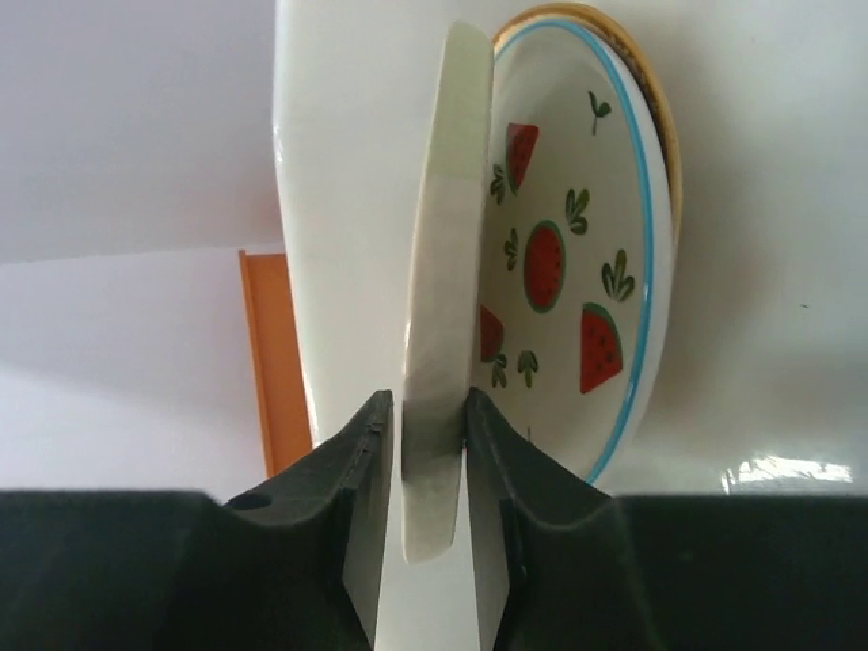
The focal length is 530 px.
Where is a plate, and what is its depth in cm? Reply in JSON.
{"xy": [444, 263], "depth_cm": 13.2}
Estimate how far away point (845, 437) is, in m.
0.147
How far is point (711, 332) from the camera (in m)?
0.187
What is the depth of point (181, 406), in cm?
94.7
